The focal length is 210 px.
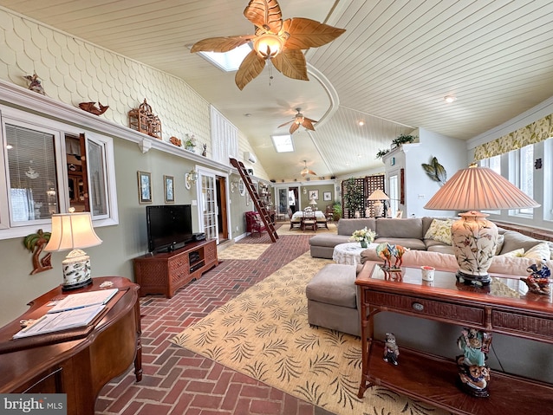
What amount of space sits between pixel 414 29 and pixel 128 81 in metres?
4.04

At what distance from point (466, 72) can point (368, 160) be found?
5.60 meters

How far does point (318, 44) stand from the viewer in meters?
2.11

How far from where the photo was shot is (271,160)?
35.6 feet

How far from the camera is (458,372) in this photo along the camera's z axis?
54.0 inches

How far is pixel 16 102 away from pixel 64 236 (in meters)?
1.41

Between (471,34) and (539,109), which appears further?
(539,109)

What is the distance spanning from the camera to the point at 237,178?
7.54 metres

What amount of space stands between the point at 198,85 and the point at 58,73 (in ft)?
9.26

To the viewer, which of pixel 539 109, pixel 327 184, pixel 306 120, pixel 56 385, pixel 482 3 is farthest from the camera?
pixel 327 184

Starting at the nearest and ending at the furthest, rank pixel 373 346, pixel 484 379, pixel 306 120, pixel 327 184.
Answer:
pixel 484 379, pixel 373 346, pixel 306 120, pixel 327 184

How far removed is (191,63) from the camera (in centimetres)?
382

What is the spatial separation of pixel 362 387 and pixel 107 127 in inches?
149

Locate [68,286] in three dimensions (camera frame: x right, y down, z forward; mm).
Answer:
(-1534, 583, 1590)

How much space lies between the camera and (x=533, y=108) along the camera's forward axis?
350 centimetres

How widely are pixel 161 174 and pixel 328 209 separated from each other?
9.02 metres

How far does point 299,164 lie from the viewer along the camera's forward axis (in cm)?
1111

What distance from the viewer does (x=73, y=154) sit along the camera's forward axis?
261cm

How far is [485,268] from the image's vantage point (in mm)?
1282

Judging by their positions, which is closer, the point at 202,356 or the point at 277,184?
the point at 202,356

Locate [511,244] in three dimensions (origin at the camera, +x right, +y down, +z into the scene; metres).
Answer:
(2.81, 0.45, 2.57)

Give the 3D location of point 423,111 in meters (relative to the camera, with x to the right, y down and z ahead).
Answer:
(3.17, -2.07, 4.63)

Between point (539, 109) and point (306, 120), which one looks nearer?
point (539, 109)
